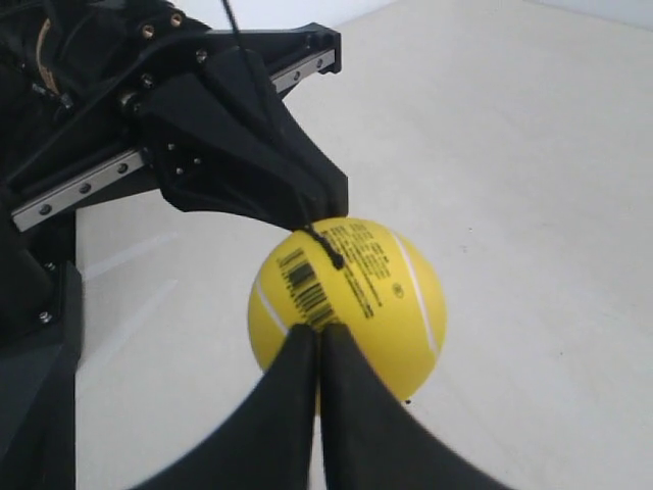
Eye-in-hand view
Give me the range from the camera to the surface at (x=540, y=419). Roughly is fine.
Somewhere near 11 in.
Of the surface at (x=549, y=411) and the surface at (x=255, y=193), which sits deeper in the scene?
the surface at (x=549, y=411)
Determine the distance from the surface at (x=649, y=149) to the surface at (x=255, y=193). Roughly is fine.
Best guess: 16 in.
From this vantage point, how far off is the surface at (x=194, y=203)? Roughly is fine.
Estimated at 8 in.
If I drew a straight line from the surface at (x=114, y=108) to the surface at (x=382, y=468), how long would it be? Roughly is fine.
~6 in
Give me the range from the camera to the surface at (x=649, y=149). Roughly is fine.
The surface at (x=649, y=149) sits about 17 in away.
